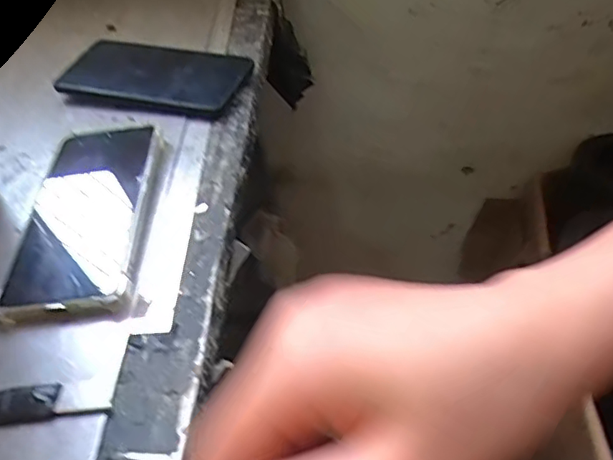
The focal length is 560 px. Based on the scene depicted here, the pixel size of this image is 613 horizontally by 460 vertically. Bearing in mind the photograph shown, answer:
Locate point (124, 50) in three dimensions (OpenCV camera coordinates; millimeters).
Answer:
(-171, -169, 531)

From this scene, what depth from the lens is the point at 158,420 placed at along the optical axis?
0.277 m

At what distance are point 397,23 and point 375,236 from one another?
401mm

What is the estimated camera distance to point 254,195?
2.830 ft

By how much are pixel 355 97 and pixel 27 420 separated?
68.2cm

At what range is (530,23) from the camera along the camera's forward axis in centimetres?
81.3

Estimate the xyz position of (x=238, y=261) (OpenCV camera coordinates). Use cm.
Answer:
(-4.5, 2.0, 37.0)

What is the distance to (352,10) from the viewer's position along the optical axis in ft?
2.526

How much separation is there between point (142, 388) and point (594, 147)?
868mm

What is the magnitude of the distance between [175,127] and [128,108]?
0.179 ft

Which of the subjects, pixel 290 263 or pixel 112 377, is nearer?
pixel 112 377

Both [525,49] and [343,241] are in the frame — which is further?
[343,241]

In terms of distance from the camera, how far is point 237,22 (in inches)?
22.81

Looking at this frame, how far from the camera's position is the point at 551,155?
94.7cm

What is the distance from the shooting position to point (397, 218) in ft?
3.332

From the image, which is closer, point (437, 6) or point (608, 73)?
point (437, 6)

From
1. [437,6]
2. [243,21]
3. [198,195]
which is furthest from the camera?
[437,6]

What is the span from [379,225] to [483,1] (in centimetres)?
41.8

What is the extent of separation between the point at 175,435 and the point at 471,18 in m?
0.676

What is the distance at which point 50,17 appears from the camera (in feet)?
2.156

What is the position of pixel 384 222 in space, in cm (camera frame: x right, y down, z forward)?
(14.1, -1.4, 101.5)

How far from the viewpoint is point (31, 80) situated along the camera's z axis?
0.537 m

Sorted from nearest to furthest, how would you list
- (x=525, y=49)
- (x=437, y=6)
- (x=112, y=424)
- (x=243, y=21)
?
1. (x=112, y=424)
2. (x=243, y=21)
3. (x=437, y=6)
4. (x=525, y=49)
